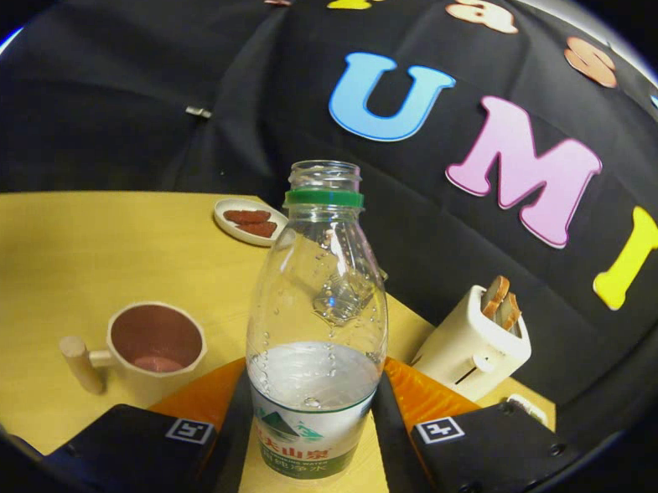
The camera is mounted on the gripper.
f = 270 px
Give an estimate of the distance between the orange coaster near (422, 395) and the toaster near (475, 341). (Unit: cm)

21.4 centimetres

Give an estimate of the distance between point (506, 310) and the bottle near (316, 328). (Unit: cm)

34.4 centimetres

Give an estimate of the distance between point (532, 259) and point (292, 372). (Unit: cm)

61.7 centimetres

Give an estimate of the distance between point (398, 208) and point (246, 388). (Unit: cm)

60.4 centimetres

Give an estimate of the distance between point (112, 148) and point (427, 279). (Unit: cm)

113.1 centimetres

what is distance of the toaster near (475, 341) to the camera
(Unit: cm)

26.1 centimetres

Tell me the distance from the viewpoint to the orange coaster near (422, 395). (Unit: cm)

9.5 centimetres

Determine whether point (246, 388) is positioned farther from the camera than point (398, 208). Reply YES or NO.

NO

